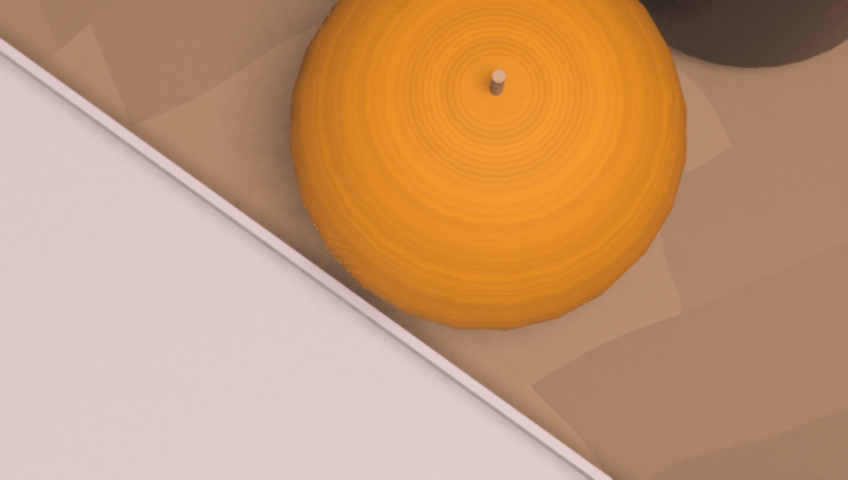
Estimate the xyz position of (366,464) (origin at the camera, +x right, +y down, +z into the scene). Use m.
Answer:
(-0.013, 0.051, 0.365)

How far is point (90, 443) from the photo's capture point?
0.365m

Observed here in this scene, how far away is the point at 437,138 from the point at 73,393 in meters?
0.119

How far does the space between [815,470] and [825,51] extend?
98mm

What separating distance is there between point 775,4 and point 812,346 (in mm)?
88

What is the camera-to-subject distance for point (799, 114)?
380 millimetres

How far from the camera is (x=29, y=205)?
37.3cm

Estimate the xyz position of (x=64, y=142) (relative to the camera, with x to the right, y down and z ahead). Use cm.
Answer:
(-8.5, -2.3, 37.6)

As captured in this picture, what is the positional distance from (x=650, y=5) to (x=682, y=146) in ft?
0.163

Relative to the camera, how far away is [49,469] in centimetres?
36.4

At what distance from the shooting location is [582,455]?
36.9cm

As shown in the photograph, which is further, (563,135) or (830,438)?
(830,438)

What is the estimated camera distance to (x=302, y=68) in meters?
0.331

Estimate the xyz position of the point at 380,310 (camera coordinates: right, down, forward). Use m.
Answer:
(-0.010, 0.017, 0.373)

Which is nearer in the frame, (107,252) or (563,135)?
(563,135)

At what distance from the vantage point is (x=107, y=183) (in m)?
0.374

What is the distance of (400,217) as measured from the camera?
1.009 ft

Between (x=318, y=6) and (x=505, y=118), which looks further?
(x=318, y=6)

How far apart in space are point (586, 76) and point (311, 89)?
5.6 cm

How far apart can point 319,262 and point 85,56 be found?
0.075 meters

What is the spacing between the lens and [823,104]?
1.249 feet
